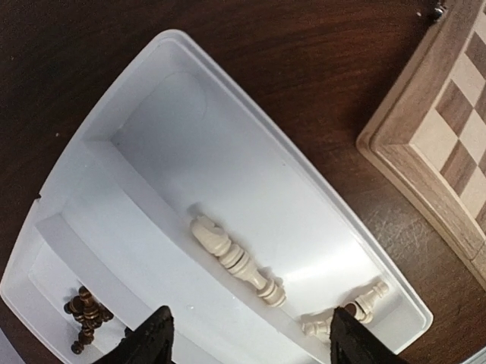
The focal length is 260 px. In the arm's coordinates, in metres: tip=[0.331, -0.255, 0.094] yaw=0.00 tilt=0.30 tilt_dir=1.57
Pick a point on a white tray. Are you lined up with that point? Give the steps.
White tray: pixel (250, 174)
Going straight down, the gripper lands at: (252, 255)
Offset right in the image ≈ -0.002 m
Offset up in the image ≈ 0.054 m
Image right, in the arm's axes = (cos(yaw), sin(yaw)) = (cos(0.00), sin(0.00)) = (1.000, 0.000)
Image up, in the arm's axes = (-sin(yaw), cos(yaw)) = (0.000, 1.000)
Move = offset right · image right + offset up · image up = -0.002 · (1.000, 0.000) + 0.054 · (0.000, 1.000) = (-0.002, 0.054) m
Target = tip + move = (0.331, -0.255) + (-0.002, 0.054) = (0.329, -0.201) m
Distance to move = √((-0.002)² + 0.054²) = 0.054 m
Lined up (within 0.02 m)? 0.054 ≥ 0.02, so no
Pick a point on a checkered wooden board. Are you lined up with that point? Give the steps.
Checkered wooden board: pixel (448, 143)
Going straight down, the gripper lands at: (252, 255)
Offset right in the image ≈ 0.134 m
Offset up in the image ≈ 0.079 m
Image right, in the arm's axes = (cos(yaw), sin(yaw)) = (cos(0.00), sin(0.00)) = (1.000, 0.000)
Image up, in the arm's axes = (-sin(yaw), cos(yaw)) = (0.000, 1.000)
Move = offset right · image right + offset up · image up = 0.134 · (1.000, 0.000) + 0.079 · (0.000, 1.000) = (0.134, 0.079) m
Target = tip + move = (0.331, -0.255) + (0.134, 0.079) = (0.465, -0.176) m
Distance to move = √(0.134² + 0.079²) = 0.156 m
Lined up (within 0.02 m)? 0.156 ≥ 0.02, so no
